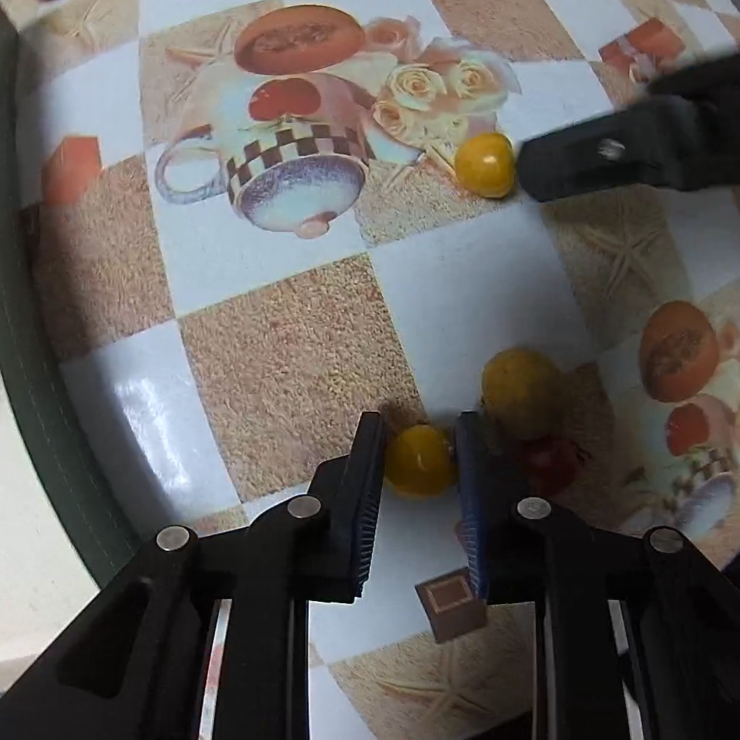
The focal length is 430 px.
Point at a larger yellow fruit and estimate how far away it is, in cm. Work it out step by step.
Pixel: (519, 391)
Edge pixels: (522, 346), (522, 441)
Size in the image = 441 - 346 = 95 px
True size ≈ 2.8 cm
Distance from the camera = focal length * true size / size in the image = 430 * 2.8 / 95 = 12.7 cm
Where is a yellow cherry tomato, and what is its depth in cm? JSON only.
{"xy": [420, 460], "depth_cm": 11.0}
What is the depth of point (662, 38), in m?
0.20
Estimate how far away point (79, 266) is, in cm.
11.5
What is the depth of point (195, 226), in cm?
12.6
